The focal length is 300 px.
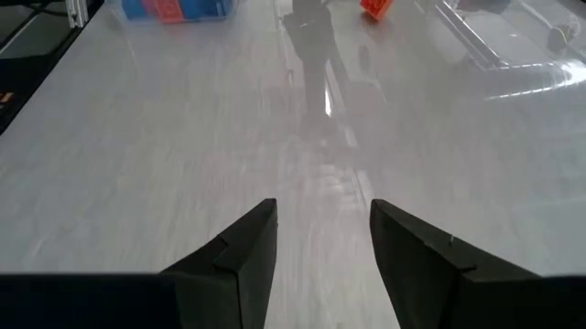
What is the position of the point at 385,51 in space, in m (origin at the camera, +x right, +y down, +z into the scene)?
(0.116, -0.139, 0.365)

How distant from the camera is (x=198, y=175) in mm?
258

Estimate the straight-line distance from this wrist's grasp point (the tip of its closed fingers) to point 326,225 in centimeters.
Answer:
11.7

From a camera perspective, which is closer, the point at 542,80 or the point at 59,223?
the point at 59,223

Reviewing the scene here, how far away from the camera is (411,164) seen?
254 millimetres

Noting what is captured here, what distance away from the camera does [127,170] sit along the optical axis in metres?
0.267

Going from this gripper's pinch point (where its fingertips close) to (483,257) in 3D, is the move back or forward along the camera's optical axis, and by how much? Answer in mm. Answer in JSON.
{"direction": "back", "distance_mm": 45}

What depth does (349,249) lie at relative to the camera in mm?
209

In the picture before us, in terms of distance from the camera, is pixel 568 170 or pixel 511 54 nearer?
pixel 568 170

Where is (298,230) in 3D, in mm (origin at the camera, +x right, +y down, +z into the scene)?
(6, 49, 220)

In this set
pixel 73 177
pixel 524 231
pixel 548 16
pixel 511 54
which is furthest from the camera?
pixel 548 16

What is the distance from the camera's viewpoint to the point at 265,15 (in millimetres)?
445

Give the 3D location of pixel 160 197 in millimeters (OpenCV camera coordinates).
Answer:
(-108, 28, 246)

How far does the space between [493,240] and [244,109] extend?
9.59 inches

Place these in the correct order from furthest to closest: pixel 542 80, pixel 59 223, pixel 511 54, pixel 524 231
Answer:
1. pixel 511 54
2. pixel 542 80
3. pixel 59 223
4. pixel 524 231

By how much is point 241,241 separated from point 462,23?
46.1 cm

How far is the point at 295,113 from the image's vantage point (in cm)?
30.2

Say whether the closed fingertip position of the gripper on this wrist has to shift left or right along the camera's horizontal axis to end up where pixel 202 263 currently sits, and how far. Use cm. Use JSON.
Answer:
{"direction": "left", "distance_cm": 2.9}

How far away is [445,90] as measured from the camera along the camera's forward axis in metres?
0.313

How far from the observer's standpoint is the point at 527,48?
0.354 meters

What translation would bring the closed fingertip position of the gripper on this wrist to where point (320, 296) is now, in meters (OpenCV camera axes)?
(0.009, 0.066, 0.081)

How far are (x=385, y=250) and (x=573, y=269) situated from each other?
7.44 inches

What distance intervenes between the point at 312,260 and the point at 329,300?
2.8cm

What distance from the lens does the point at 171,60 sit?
0.380 m

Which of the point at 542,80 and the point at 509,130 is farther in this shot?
the point at 542,80

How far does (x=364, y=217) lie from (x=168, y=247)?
0.147 metres

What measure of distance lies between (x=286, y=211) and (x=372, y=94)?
6.48 inches
